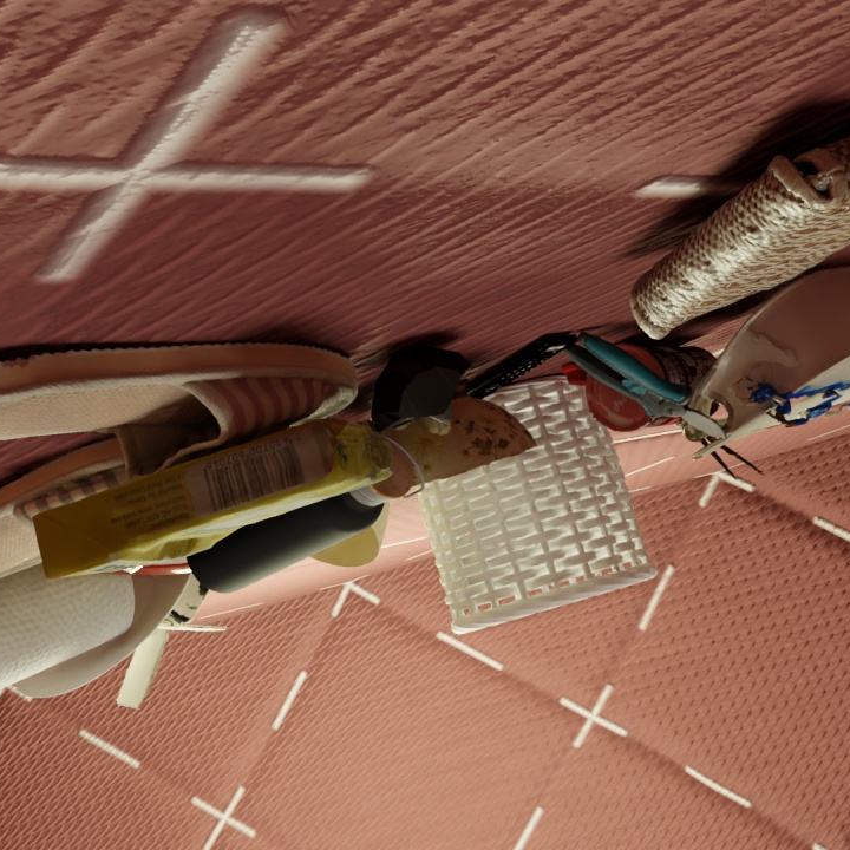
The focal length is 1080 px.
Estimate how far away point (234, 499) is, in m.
0.604
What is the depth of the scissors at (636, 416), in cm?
82.3
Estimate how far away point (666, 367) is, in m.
0.875
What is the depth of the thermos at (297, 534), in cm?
74.9
